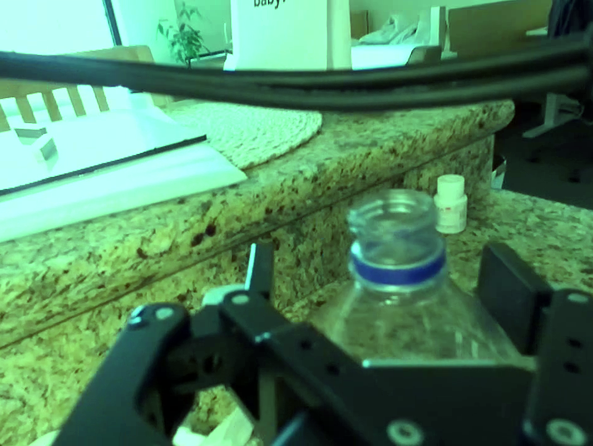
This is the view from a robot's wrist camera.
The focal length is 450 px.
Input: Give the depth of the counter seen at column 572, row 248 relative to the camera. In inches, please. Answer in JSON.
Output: {"answer_in": 17.2}
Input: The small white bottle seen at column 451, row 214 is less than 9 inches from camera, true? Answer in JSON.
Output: {"answer": false}
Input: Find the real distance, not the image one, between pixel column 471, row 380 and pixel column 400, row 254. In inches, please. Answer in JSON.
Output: {"answer_in": 3.4}
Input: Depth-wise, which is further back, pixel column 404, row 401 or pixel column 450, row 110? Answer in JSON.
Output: {"answer": "pixel column 450, row 110"}
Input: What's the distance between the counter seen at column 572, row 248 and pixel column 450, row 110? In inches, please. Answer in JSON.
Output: {"answer_in": 7.3}
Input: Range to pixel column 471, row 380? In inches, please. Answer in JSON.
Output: {"answer_in": 3.6}
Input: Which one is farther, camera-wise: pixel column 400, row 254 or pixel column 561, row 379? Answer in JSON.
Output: {"answer": "pixel column 400, row 254"}
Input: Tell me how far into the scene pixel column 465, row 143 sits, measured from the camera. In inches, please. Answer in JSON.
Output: {"answer_in": 19.2}
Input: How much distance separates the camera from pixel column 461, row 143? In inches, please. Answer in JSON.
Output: {"answer_in": 19.0}
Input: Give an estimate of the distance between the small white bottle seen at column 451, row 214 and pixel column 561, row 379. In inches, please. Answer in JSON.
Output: {"answer_in": 16.2}
